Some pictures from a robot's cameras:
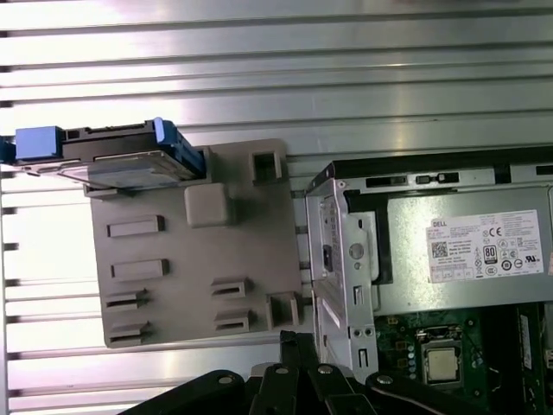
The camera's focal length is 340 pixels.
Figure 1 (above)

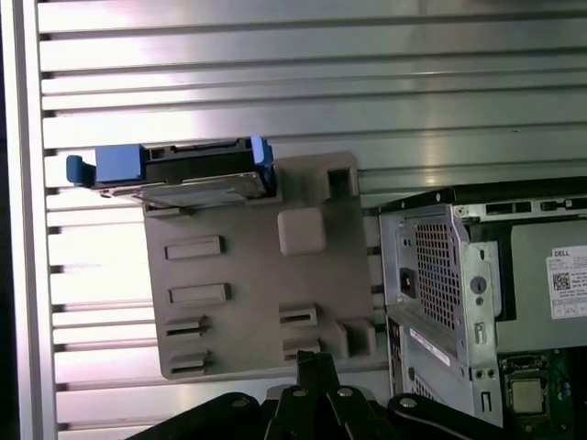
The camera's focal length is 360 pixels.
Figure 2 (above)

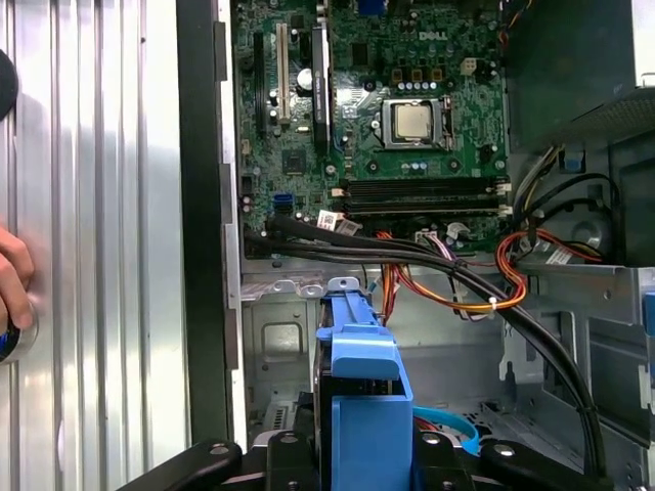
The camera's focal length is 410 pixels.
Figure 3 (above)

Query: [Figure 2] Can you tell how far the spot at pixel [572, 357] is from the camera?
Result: 355 mm
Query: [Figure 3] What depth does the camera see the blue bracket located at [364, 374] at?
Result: 102 mm
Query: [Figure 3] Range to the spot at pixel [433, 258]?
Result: 305 mm
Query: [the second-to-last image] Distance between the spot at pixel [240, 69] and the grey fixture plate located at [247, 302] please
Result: 238 mm
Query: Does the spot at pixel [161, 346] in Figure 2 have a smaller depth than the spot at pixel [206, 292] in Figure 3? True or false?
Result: false
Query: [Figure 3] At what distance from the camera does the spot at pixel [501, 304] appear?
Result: 284 mm
